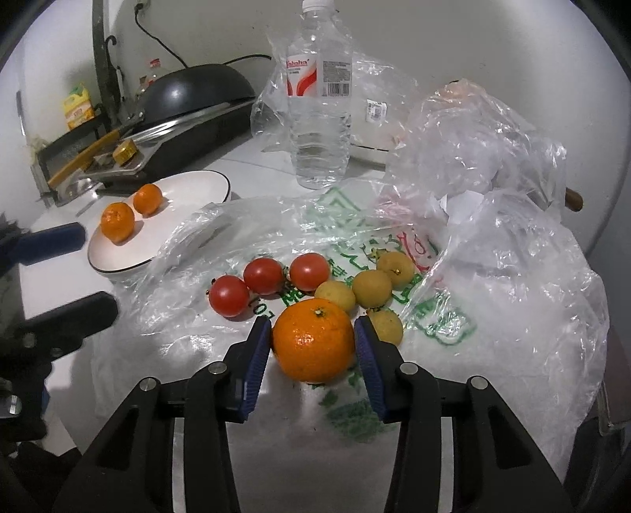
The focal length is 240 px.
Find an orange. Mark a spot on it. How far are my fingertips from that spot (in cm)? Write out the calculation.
Where the fingertips would meet: pixel (314, 325), depth ≈ 12.9 cm
Orange: pixel (312, 335), depth ≈ 10.5 cm
Forward = object depth - fingertip depth = 10.5 - 12.9 = -2.4 cm
Right of the fingertips ≈ -0.1 cm
Down from the fingertips ≈ -0.2 cm
Distance = √(forward² + right² + down²) = √((-2.4)² + (-0.1)² + (-0.2)²) = 2.4 cm
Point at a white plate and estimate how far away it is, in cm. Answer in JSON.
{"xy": [189, 191], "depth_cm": 26.5}
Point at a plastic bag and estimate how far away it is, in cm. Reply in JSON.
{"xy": [463, 141], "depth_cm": 14.1}
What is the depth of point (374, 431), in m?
0.100
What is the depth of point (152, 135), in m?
0.305
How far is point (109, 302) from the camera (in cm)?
7.8
